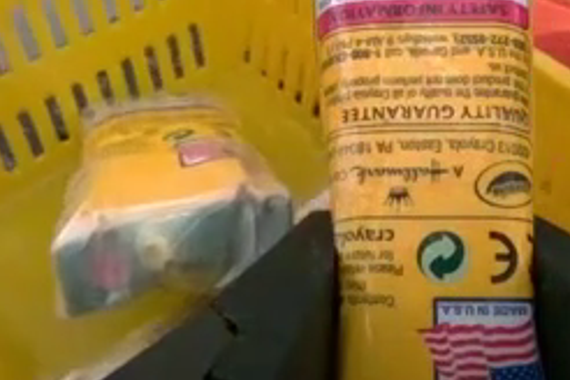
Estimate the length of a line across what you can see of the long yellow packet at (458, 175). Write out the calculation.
Real span ≈ 2.4 cm
Opposite edges: (329, 181), (530, 173)
Span in the image = √((530 − 329)² + (181 − 173)²) = 201 px
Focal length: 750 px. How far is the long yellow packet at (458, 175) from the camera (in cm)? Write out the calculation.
Depth = focal length × real span / span in the image = 750 × 2.4 / 201 = 9.0 cm
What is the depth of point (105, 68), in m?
0.19
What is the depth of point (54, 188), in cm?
18.8
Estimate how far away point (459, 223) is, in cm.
8.8
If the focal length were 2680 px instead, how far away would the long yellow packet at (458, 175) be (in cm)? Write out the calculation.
Depth = focal length × real span / span in the image = 2680 × 2.4 / 201 = 32.0 cm
